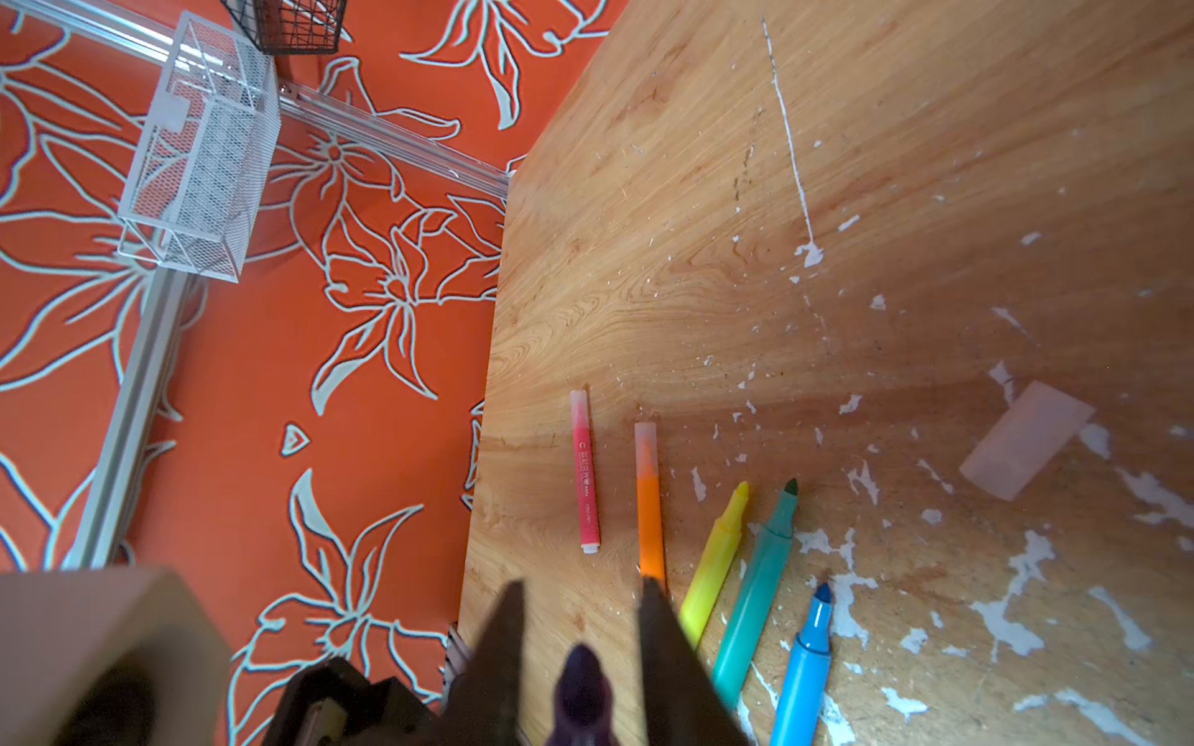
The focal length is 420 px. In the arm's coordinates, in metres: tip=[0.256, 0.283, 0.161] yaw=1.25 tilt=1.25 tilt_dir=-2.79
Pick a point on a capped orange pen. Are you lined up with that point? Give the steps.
Capped orange pen: pixel (648, 496)
Where the gripper would land if it went straight down: (587, 602)
Gap right in the picture ≈ -0.149 m, after correcting for the viewing angle (in raw pixels, the point is right of the landing spot)
Gap up in the picture ≈ 0.038 m
Picture right, in the arm's axes = (cos(yaw), sin(yaw)) = (cos(1.25), sin(1.25)) = (0.315, 0.949)
Picture up, in the arm's axes = (-sin(yaw), cos(yaw)) = (-0.949, 0.315)
Move = gap right × picture right + gap up × picture up = -0.149 × (0.315, 0.949) + 0.038 × (-0.949, 0.315) = (-0.083, -0.129) m
New position = tip + move = (0.256, 0.283) + (-0.083, -0.129) = (0.173, 0.154) m
Length of the move = √((-0.083)² + (-0.129)²) = 0.153 m
Lined up (within 0.02 m)? 0.153 ≥ 0.02, so no
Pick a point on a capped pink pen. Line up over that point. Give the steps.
Capped pink pen: pixel (584, 471)
Where the gripper would land if it went straight down: (587, 602)
Gap right in the picture ≈ -0.237 m
Gap up in the picture ≈ 0.063 m
Picture right, in the arm's axes = (cos(yaw), sin(yaw)) = (cos(1.25), sin(1.25)) = (0.315, 0.949)
Picture up, in the arm's axes = (-sin(yaw), cos(yaw)) = (-0.949, 0.315)
Move = gap right × picture right + gap up × picture up = -0.237 × (0.315, 0.949) + 0.063 × (-0.949, 0.315) = (-0.134, -0.205) m
New position = tip + move = (0.256, 0.283) + (-0.134, -0.205) = (0.122, 0.078) m
Length of the move = √((-0.134)² + (-0.205)²) = 0.245 m
Already lined up (within 0.02 m)? 0.245 ≥ 0.02, so no
